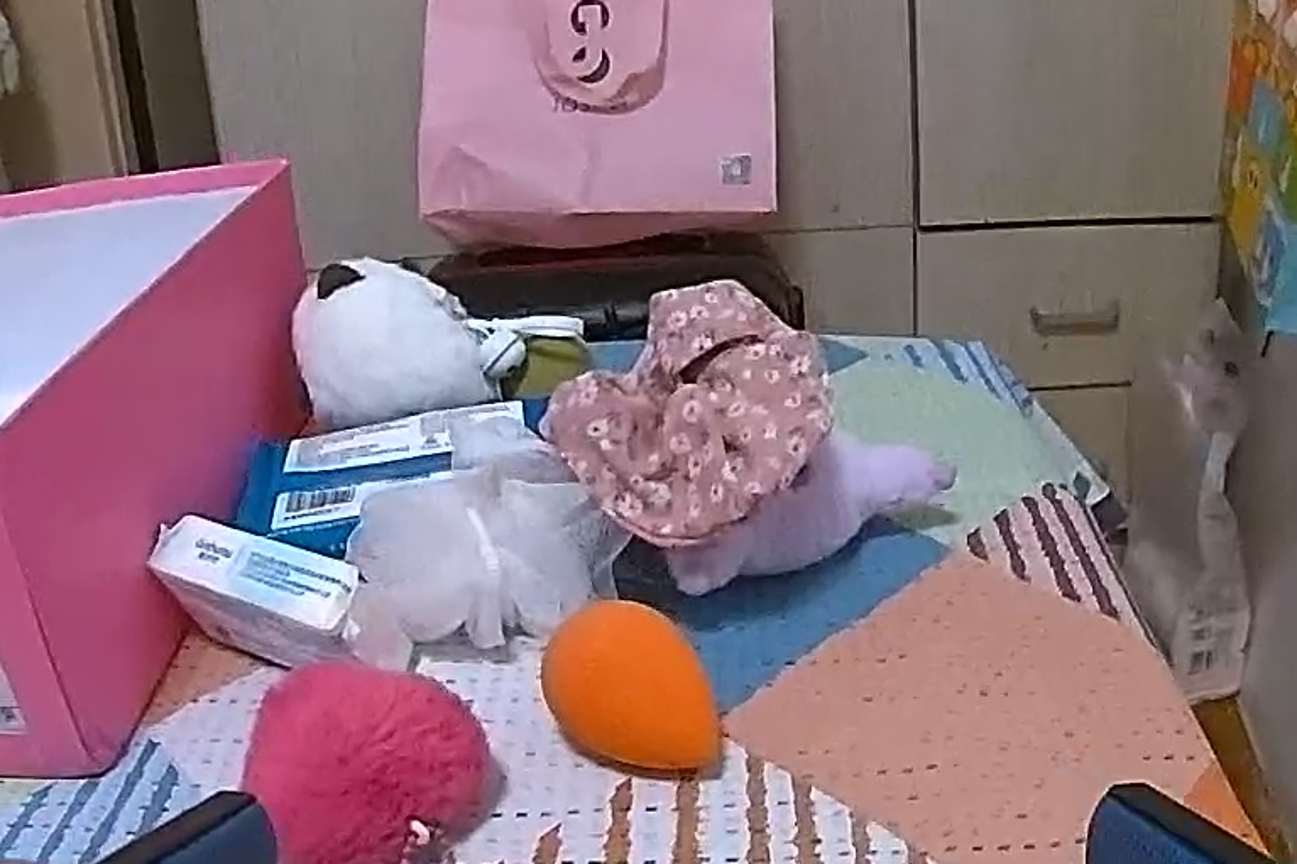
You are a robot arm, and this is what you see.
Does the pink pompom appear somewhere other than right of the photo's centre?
Yes

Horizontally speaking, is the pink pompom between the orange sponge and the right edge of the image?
No

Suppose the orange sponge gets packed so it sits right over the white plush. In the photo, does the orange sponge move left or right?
Left

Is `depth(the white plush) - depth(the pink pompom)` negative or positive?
Positive

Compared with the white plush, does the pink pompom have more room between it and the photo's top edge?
Yes

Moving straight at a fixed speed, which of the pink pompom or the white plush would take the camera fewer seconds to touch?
The pink pompom

